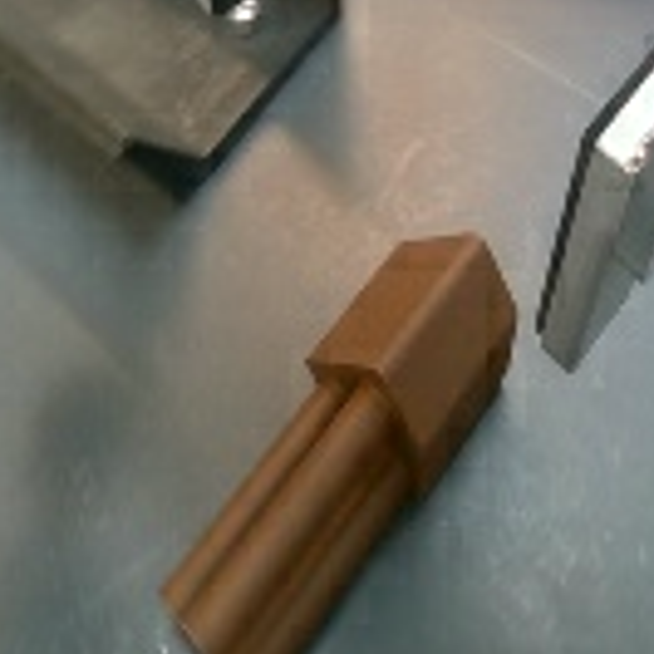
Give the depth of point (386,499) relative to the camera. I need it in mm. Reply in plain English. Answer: Point (386,499) sits 195mm from the camera.
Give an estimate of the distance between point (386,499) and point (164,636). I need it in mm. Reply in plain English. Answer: The Euclidean distance from point (386,499) to point (164,636) measures 63mm.
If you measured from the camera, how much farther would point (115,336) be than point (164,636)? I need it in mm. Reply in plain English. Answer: The depth gap between point (164,636) and the farther point (115,336) is 38mm.
